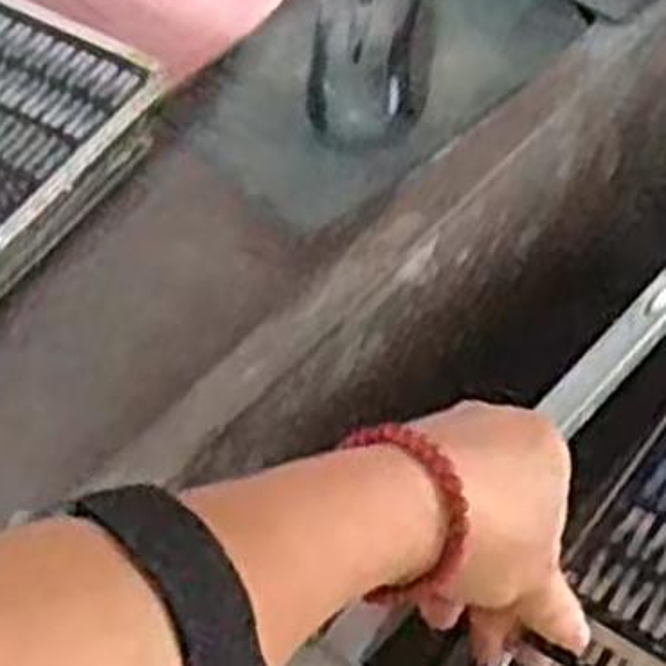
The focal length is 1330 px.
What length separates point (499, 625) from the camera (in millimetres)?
483

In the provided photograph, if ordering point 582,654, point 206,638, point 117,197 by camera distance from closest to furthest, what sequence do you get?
point 206,638, point 582,654, point 117,197

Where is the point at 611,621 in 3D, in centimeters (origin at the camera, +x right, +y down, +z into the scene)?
(10.0, 10.4, 47.6)

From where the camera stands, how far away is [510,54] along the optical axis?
68.7 cm

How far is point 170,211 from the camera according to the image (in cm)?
63.9

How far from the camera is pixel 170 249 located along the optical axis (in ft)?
2.065

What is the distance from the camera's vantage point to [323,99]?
0.646 metres

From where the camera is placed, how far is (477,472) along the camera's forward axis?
40.0cm

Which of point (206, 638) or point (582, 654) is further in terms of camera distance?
point (582, 654)

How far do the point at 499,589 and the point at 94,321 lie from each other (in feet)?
0.873

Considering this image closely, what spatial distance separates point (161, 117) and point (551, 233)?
8.24 inches

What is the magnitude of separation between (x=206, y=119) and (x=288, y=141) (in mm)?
48

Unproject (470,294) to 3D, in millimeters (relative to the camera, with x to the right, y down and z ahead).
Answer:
(68, -19, 651)

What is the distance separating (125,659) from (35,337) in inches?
12.71

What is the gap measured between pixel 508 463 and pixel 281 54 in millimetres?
343

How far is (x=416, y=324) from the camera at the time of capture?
0.625 metres

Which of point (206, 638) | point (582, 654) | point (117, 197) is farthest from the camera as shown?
point (117, 197)

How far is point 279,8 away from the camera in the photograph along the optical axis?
71.7 centimetres

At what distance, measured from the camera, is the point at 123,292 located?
0.619 metres

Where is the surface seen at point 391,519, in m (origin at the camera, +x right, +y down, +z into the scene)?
(0.017, 0.053, 0.380)

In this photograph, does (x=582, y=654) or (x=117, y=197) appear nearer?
(x=582, y=654)
